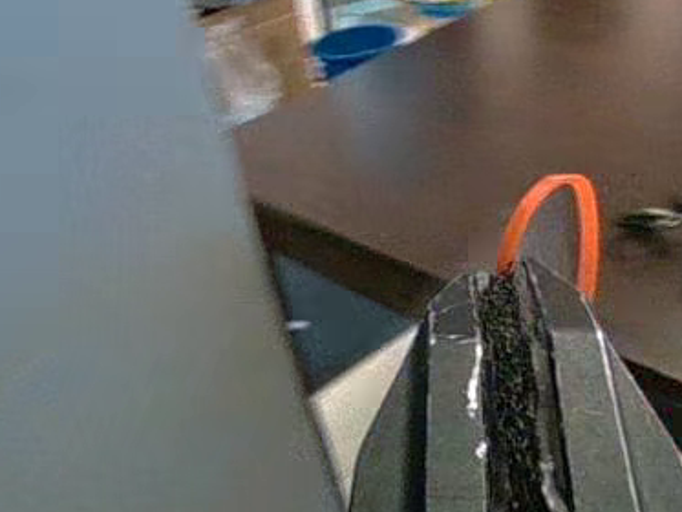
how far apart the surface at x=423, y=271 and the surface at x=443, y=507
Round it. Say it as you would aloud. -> Forty-three centimetres.
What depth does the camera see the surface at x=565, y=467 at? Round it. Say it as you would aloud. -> Seven centimetres.
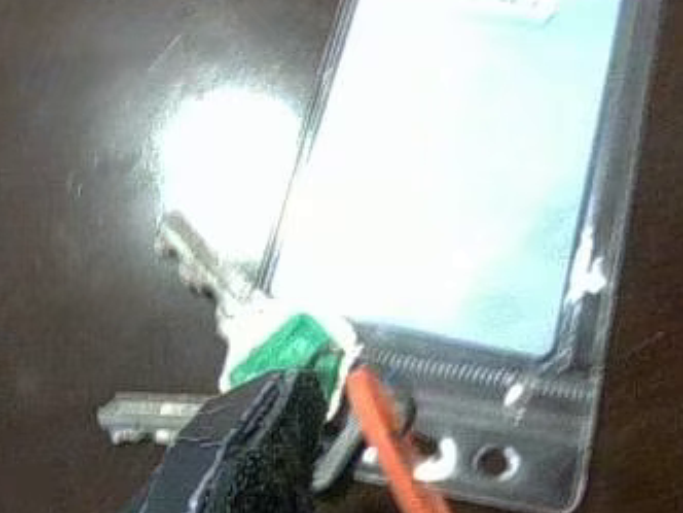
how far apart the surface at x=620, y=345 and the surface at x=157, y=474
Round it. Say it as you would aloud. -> Eight centimetres.
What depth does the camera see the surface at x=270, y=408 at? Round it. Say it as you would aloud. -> Ten centimetres.
